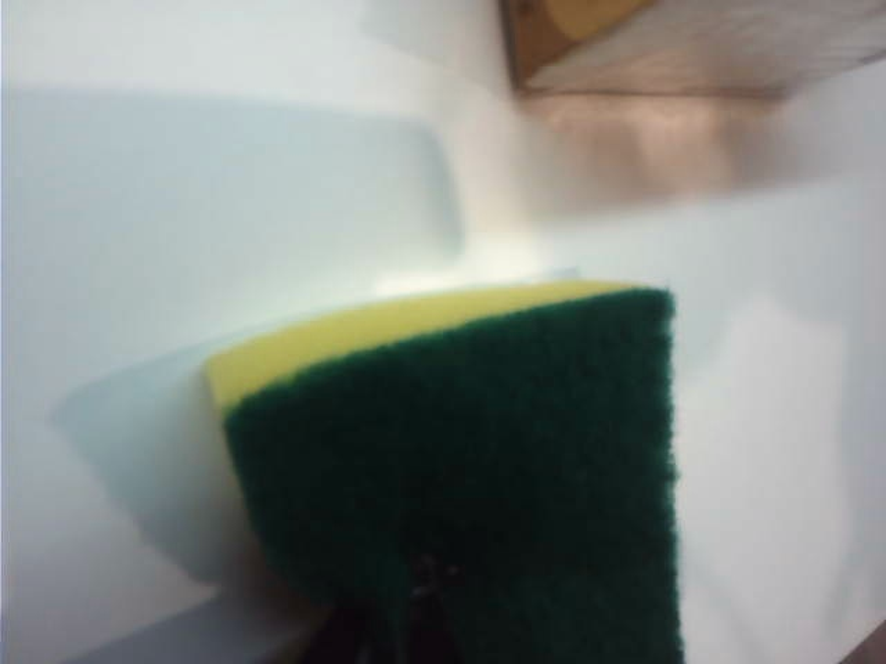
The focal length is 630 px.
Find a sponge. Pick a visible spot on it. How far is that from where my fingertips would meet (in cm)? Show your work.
Where the fingertips would meet: pixel (393, 585), depth ~ 9.5 cm
Sponge: pixel (475, 432), depth ~ 8.3 cm
Forward = object depth - fingertip depth = 8.3 - 9.5 = -1.2 cm
Right of the fingertips ~ 1.2 cm
Down from the fingertips ~ -2.5 cm
Straight-line distance = sqrt(forward**2 + right**2 + down**2) = sqrt((-1.2)**2 + 1.2**2 + (-2.5)**2) = 3.0 cm
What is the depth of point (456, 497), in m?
0.083
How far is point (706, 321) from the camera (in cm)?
15.4
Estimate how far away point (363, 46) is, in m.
0.108
